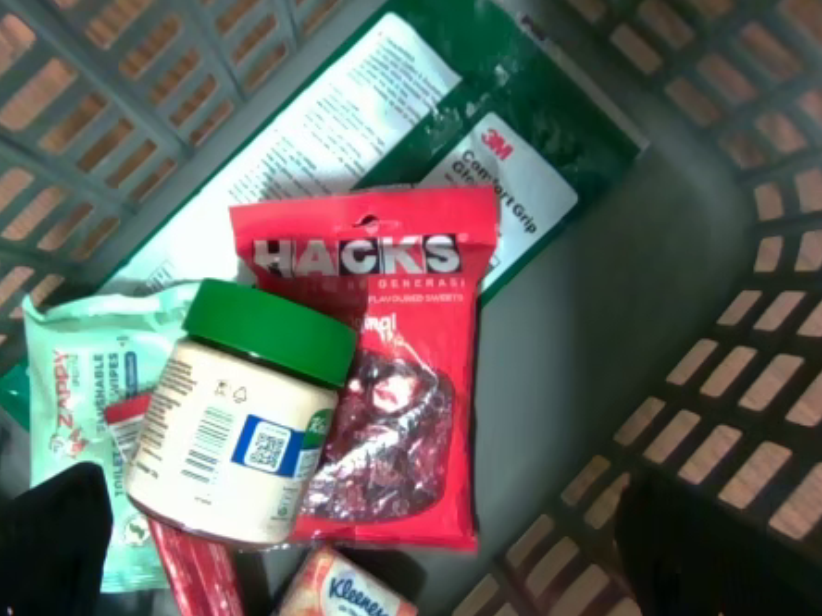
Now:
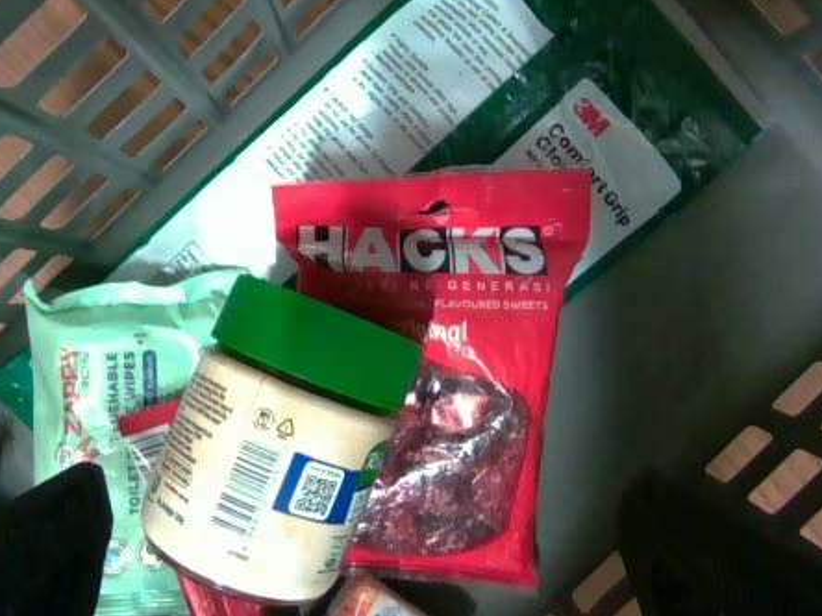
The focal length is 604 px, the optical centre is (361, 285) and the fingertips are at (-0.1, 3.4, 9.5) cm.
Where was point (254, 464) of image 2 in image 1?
[215, 425]
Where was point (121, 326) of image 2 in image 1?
[106, 331]
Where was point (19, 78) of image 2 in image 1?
[25, 122]
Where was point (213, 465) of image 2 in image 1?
[182, 428]
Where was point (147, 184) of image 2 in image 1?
[127, 213]
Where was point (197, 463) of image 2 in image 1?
[168, 428]
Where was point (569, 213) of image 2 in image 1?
[480, 222]
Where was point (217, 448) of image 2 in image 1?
[185, 414]
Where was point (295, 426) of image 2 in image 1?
[248, 392]
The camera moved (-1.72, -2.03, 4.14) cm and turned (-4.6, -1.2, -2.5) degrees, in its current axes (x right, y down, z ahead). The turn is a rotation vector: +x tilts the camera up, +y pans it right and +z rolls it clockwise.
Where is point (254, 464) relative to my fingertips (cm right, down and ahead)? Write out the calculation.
In image 1: (215, 425)
Lens distortion: small
With the camera's turn undone = (215, 425) rotated by (4.6, 1.2, 2.5) degrees = (226, 368)
Shift in y = 368 - 464 = -96 px
Pixels from centre = 368 - 285 = 83 px
Depth = (focal length × move down - pixels from centre × move ahead) / shift = (604 × (-2.03) - 83 × 4.14) / (-96) = (-1226.12 - 343.62) / (-96) = -1569.74 / (-96) = 16.4 cm
Right of the camera = (x - centre x) × depth / focal length = (254 - 361) × 16.4 / 604 = -2.9 cm
Down from the camera = (y - centre y) × depth / focal length = (464 - 285) × 16.4 / 604 = 4.9 cm
From the fingertips = (right, down, depth) - fingertips = (-2.9, 4.9, 16.4) - (-0.1, 3.4, 9.5) = (-2.8, 1.5, 6.9) cm
Between the fingers? no
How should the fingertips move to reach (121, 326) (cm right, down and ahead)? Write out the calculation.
In image 1: (106, 331)
Lens distortion: small
With the camera's turn undone = (106, 331) rotated by (4.6, 1.2, 2.5) degrees = (121, 271)
Shift in y = 271 - 326 = -55 px
Pixels from centre = 271 - 285 = -14 px
Depth = (focal length × move down - pixels from centre × move ahead) / shift = (604 × (-2.03) - (-14) × 4.14) / (-55) = (-1226.12 - (-57.96)) / (-55) = -1168.16 / (-55) = 21.2 cm
Right of the camera = (x - centre x) × depth / focal length = (121 - 361) × 21.2 / 604 = -8.4 cm
Down from the camera = (y - centre y) × depth / focal length = (326 - 285) × 21.2 / 604 = 1.4 cm
From the fingertips = (right, down, depth) - fingertips = (-8.4, 1.4, 21.2) - (-0.1, 3.4, 9.5) = (-8.3, -2.0, 11.7) cm
Between the fingers? no
